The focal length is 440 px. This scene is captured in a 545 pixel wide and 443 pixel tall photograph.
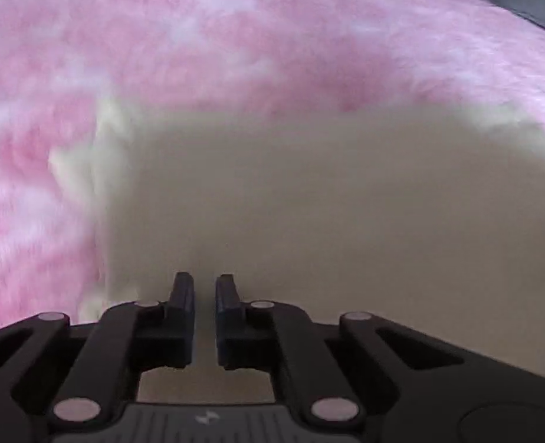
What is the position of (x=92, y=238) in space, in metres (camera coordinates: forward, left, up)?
(0.208, 0.089, -0.009)

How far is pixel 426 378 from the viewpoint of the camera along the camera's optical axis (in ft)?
0.232

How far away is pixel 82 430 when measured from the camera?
0.184ft

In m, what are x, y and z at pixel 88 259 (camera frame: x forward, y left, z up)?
(0.199, 0.087, -0.020)

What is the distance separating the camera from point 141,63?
0.360m

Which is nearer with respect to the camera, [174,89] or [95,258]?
[95,258]

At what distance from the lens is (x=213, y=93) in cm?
34.4

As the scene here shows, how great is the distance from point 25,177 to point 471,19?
29.05 inches

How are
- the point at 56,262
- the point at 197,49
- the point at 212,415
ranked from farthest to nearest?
1. the point at 197,49
2. the point at 56,262
3. the point at 212,415

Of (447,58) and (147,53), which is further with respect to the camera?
(447,58)

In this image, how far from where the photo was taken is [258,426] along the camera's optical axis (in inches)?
2.40

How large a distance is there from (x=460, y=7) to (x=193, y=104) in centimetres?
63.9

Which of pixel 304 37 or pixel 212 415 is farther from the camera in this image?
pixel 304 37

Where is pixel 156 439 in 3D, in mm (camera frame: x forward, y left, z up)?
(56, 15, -31)

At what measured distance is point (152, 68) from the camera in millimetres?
357

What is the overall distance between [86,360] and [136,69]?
332mm

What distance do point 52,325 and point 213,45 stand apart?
0.377m

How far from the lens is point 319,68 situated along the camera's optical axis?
1.332ft

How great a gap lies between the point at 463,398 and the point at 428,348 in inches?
0.79

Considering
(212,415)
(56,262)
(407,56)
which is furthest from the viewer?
(407,56)

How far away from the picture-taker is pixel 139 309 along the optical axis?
0.327ft

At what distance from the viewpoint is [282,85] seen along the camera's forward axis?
37.1 cm

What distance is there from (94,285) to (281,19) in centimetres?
41.1
